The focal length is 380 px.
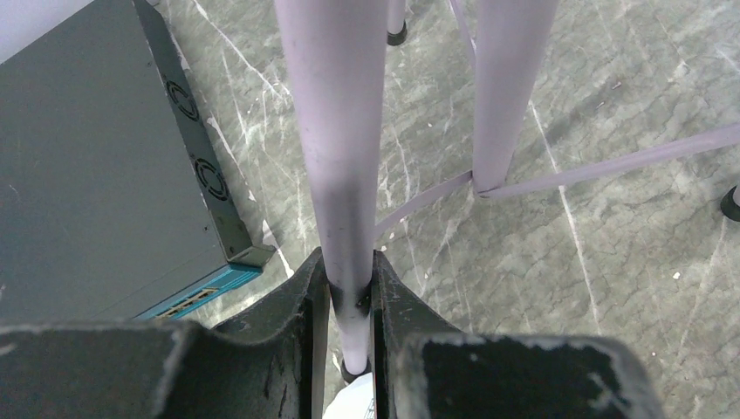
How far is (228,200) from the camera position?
29.7 centimetres

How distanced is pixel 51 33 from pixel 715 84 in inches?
20.78

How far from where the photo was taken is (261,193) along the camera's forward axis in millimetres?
303

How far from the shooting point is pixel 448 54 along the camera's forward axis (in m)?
0.290

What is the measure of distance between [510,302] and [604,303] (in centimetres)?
5.5

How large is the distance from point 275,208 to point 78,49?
9.10 inches

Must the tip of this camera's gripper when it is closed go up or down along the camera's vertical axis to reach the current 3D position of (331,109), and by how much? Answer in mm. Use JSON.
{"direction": "up", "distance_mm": 32}

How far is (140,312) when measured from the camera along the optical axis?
0.256 meters

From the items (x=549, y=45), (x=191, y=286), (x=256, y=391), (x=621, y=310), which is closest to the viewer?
(x=256, y=391)

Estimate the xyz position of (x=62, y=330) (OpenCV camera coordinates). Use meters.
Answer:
(-0.028, 0.011, 0.034)

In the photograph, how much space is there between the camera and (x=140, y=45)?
0.310 m

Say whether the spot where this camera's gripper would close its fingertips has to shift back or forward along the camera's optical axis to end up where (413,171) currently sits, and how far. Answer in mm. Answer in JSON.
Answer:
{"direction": "forward", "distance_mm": 127}

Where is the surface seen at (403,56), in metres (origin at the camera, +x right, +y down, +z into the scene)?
(0.028, -0.124, 0.299)

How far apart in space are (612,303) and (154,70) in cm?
37.1

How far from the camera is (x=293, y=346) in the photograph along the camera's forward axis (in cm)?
6.2

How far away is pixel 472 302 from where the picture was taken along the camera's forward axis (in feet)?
0.810

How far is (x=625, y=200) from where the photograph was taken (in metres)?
0.238

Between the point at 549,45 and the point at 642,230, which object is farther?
the point at 549,45

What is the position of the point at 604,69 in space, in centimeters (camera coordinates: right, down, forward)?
(16.4, -9.9, 25.9)

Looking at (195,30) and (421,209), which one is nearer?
(421,209)

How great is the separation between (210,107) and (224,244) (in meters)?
0.147

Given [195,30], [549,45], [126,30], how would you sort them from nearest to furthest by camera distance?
1. [549,45]
2. [126,30]
3. [195,30]

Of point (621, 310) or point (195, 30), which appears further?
point (195, 30)

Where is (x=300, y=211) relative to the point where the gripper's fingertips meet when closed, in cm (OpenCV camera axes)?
(-4.7, -1.8, 14.2)

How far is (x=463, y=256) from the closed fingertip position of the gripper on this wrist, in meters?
0.127

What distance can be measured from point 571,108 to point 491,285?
0.134m

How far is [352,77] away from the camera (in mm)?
49
